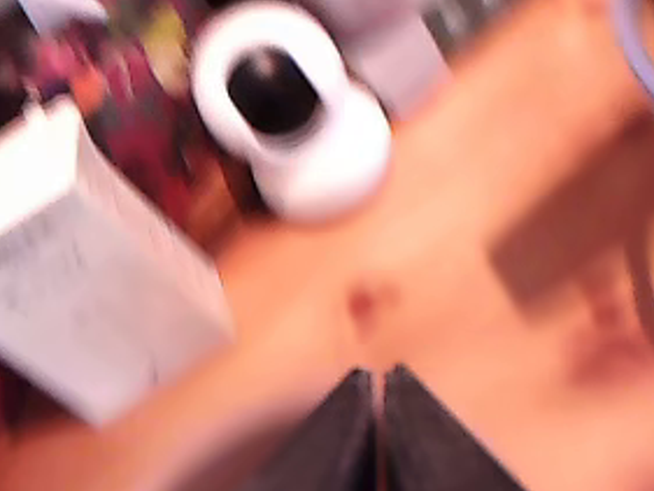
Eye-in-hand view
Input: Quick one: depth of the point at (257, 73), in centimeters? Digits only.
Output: 51.3
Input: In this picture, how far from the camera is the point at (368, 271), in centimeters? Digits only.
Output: 55.3
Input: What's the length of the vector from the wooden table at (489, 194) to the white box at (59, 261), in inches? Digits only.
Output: 8.7
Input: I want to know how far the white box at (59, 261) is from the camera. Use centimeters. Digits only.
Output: 46.3
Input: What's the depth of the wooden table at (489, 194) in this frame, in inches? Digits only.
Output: 21.5
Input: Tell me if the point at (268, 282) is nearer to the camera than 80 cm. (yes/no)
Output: yes
